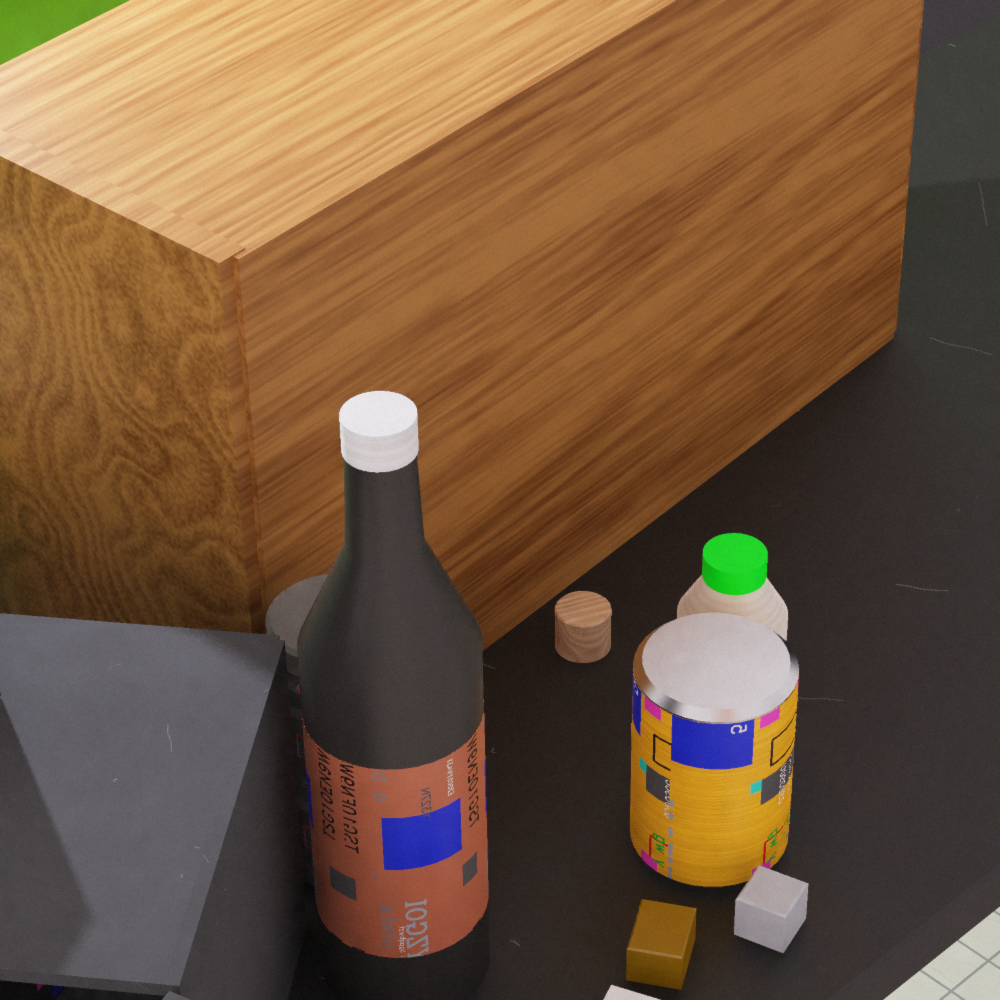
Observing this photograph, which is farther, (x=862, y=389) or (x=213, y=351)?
(x=862, y=389)

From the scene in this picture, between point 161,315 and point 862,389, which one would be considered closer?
point 161,315

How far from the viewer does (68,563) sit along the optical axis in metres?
1.37

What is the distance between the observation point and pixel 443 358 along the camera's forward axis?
131.7 cm

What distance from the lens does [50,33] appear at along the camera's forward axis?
5.695 ft

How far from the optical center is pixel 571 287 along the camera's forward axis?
1.38 metres

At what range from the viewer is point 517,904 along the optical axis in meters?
1.31

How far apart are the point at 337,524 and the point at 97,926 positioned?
11.46 inches

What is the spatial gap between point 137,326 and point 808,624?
1.351 ft

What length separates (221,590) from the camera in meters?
1.29

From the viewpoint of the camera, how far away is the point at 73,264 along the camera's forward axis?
4.084 ft

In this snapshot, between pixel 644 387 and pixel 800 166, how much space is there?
14.8cm

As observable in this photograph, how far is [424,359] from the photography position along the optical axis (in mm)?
1306

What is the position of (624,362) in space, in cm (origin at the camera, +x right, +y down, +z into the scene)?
(6.3, -7.0, 144.3)

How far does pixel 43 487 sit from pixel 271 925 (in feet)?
0.87

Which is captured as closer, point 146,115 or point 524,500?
point 146,115

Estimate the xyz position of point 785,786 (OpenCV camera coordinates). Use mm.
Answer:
(130, 130, 1294)

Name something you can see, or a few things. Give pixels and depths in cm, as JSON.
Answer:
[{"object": "block", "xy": [661, 944], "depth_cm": 125.6}, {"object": "bottle", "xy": [394, 737], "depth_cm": 114.9}]
